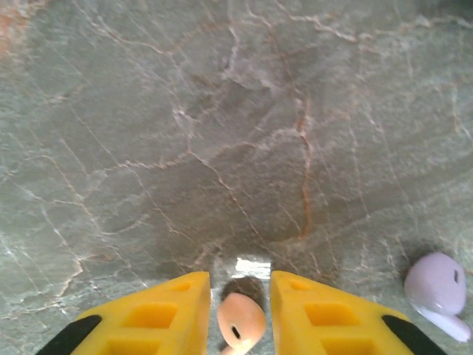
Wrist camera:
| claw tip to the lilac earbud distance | 2.2 inches |
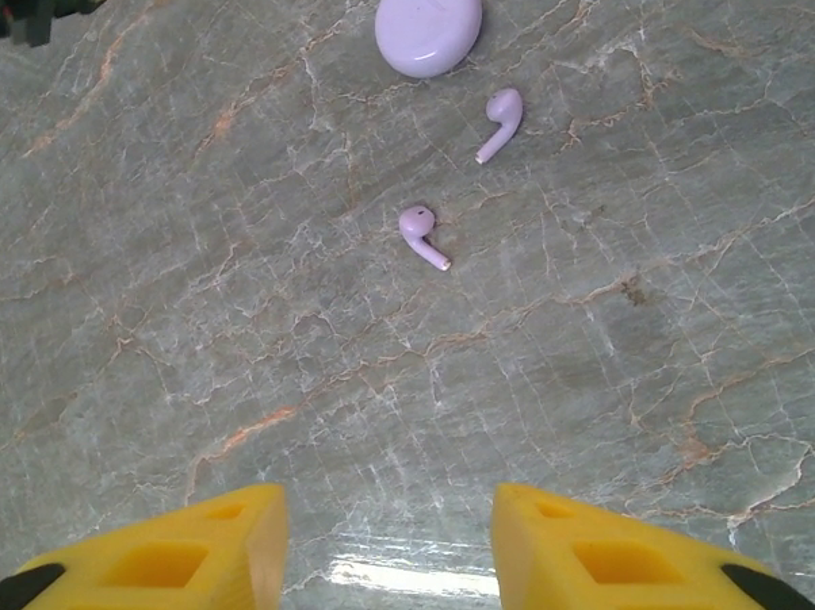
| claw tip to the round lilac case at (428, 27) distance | 8.2 inches |
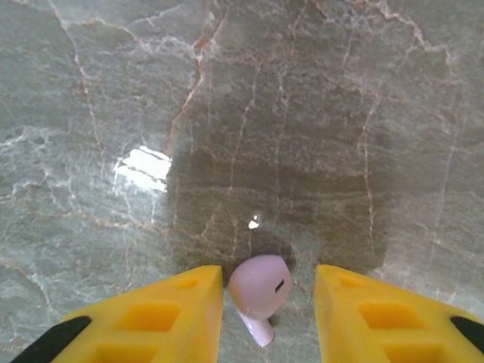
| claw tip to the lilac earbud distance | 0.4 inches |
